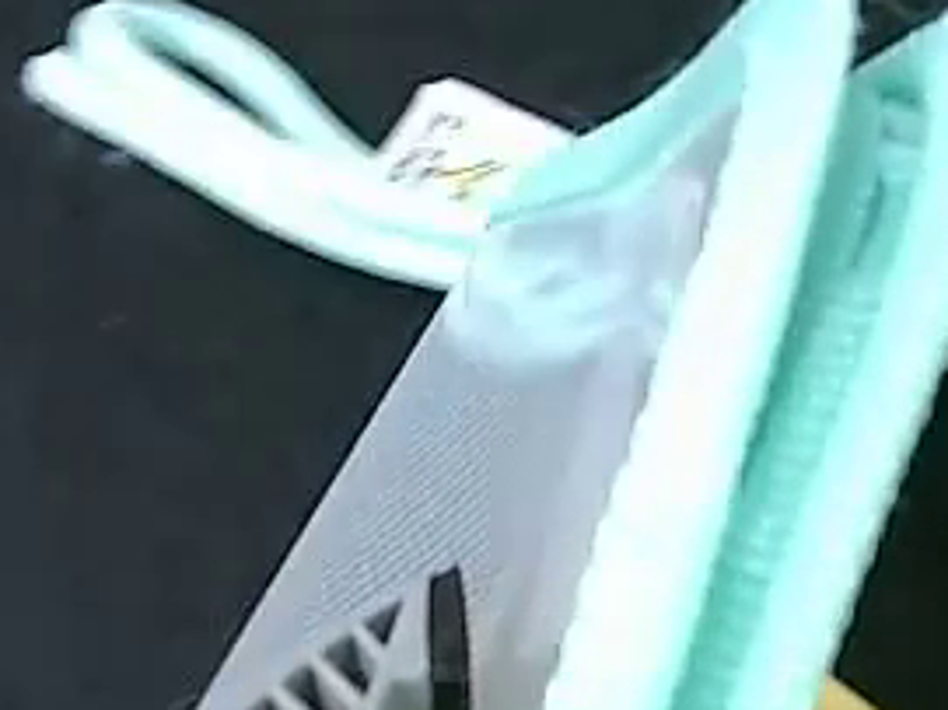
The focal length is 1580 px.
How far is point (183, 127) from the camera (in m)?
0.287
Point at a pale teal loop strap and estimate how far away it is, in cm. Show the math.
Position in the image: (302, 183)
Endpoints: (222, 204), (296, 73)
Apparent span = √((296 − 222)² + (204 − 73)²) = 150 px
Real span ≈ 2.8 cm
Distance = focal length × real span / apparent span = 1580 × 2.8 / 150 = 29.5 cm
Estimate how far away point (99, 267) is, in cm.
28.3
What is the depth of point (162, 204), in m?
0.286
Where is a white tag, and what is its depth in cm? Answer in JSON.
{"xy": [456, 145], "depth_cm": 27.5}
